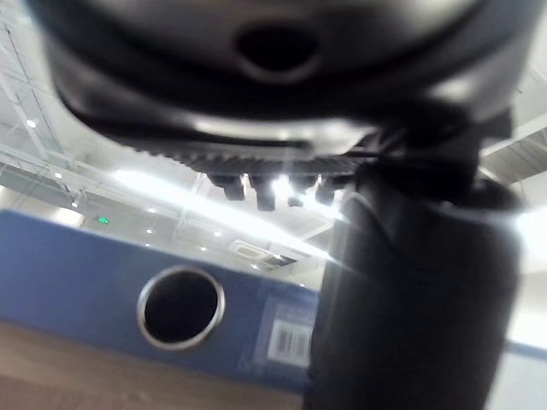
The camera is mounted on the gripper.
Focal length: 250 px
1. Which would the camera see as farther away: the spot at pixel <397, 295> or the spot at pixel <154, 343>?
the spot at pixel <154, 343>
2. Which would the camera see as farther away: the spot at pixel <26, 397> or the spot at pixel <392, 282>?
the spot at pixel <26, 397>
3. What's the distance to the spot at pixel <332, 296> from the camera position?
0.064m
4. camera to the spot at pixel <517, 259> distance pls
0.050m
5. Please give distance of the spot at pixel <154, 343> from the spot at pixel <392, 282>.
0.116m
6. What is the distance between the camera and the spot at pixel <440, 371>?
0.050m
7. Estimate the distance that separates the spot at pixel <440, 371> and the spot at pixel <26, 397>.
0.116m
